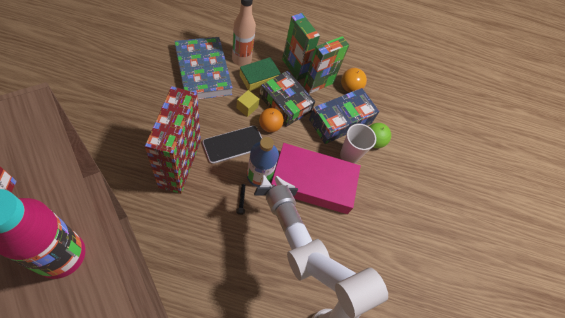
Q1. Give me the depth of the cup at pixel (359, 140).
1: 108.4cm 2: 166.5cm
A1. 1: 108.4cm

Q2. what depth is the box at pixel (299, 46) at
1: 59.0cm 2: 31.4cm 3: 207.9cm 4: 110.8cm
A2. 4: 110.8cm

Q3. Which of the spot at pixel (156, 298) and the block at pixel (247, 103) is at the front, depth-wise?
1: the spot at pixel (156, 298) 2: the block at pixel (247, 103)
A3. 1: the spot at pixel (156, 298)

Q4. distance the box at pixel (299, 46) and the cup at pixel (359, 140)
1: 44.6cm 2: 30.9cm
A4. 2: 30.9cm

Q5. what depth is the spot at pixel (190, 65) at
1: 113.3cm 2: 231.8cm
A5. 1: 113.3cm

Q6. The spot at pixel (193, 158) closer than the spot at pixel (390, 58)?
1: Yes 2: No
A6. 1: Yes

Q7. Is the spot at pixel (133, 247) at a shallower depth than the spot at pixel (273, 70)?
1: No 2: Yes
A7. 2: Yes

